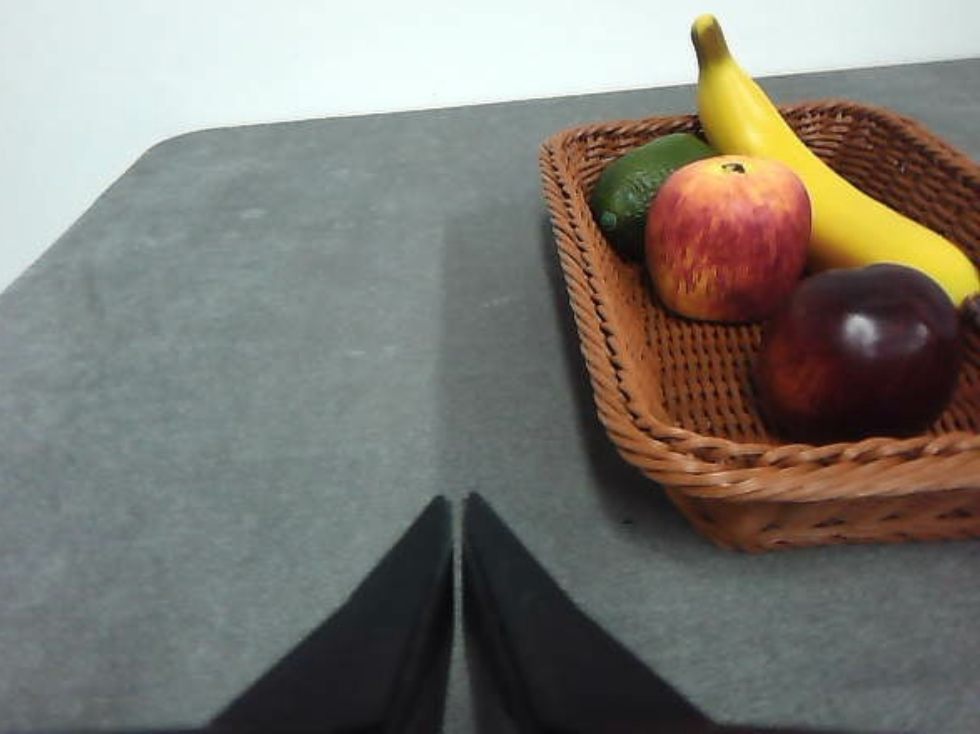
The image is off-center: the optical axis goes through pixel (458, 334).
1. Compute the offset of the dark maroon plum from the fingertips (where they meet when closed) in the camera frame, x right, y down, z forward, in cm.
(12.5, -2.4, 11.6)
